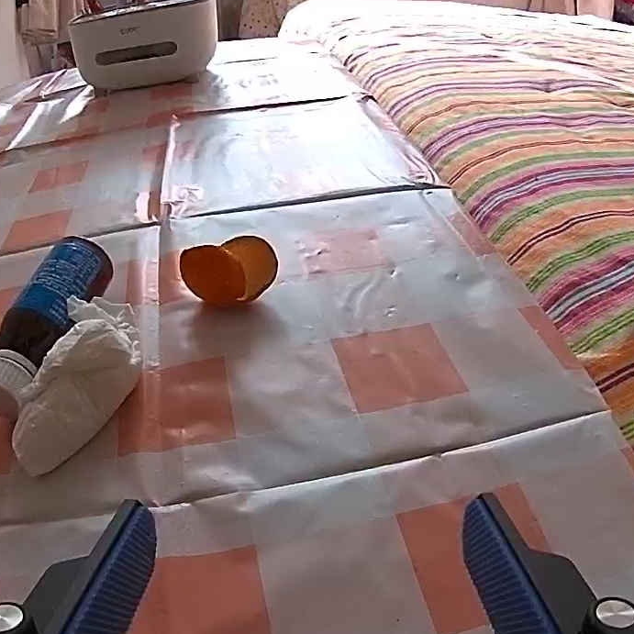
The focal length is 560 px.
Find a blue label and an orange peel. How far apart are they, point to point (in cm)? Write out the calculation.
Blue label: at (49, 309), depth: about 27.2 cm
Orange peel: at (229, 272), depth: about 30.6 cm
Difference across the image: about 9.5 cm
Depth difference = 30.6 - 27.2 = 3.4 cm
Straight-line distance = sqrt(difference across the image^2 + depth difference^2) = sqrt(9.5^2 + 3.4^2) = 10.1 cm
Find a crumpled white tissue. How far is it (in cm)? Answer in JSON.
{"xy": [81, 392], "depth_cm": 24.7}
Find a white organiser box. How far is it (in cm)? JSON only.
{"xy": [142, 43], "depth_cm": 63.7}
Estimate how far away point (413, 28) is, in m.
0.935
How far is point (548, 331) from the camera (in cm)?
30.2
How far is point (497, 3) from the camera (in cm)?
231.5
